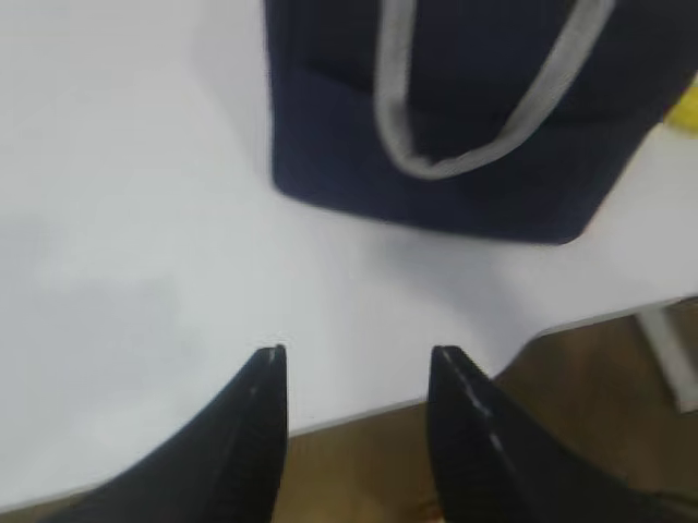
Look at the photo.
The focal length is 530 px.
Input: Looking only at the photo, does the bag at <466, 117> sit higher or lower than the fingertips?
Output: The bag at <466, 117> is higher in the photo.
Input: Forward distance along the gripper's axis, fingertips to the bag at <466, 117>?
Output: 5in more.
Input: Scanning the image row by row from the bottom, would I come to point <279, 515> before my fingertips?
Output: Yes.
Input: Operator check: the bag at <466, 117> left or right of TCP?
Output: The bag at <466, 117>? right.
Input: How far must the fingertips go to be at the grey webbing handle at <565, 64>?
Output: It's 6in.
